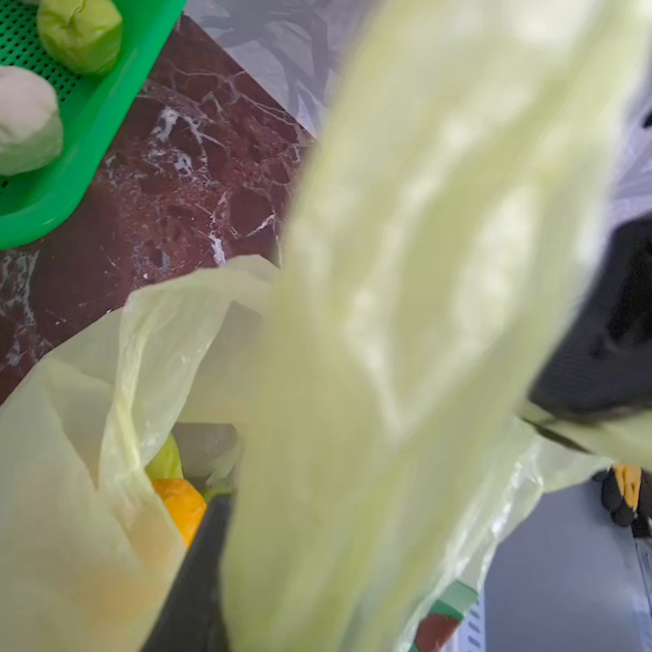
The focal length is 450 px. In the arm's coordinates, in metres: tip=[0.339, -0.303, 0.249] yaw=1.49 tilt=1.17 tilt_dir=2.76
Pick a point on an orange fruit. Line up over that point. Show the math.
Orange fruit: at (187, 506)
Going straight down, the gripper lands at: (33, 565)
Gap right in the image ~ 0.021 m
Gap up in the image ~ 0.013 m
Image right, in the arm's axes = (cos(yaw), sin(yaw)) = (cos(1.49), sin(1.49)) = (0.081, 0.997)
Image up, in the arm's axes = (-sin(yaw), cos(yaw)) = (-0.997, 0.081)
Move = gap right * image right + gap up * image up = 0.021 * (0.081, 0.997) + 0.013 * (-0.997, 0.081) = (-0.011, 0.022) m
Goal = tip + move = (0.339, -0.303) + (-0.011, 0.022) = (0.328, -0.281) m
Distance to move = sqrt((-0.011)**2 + 0.022**2) = 0.025 m
Already lined up (within 0.02 m)? 0.025 >= 0.02, so no
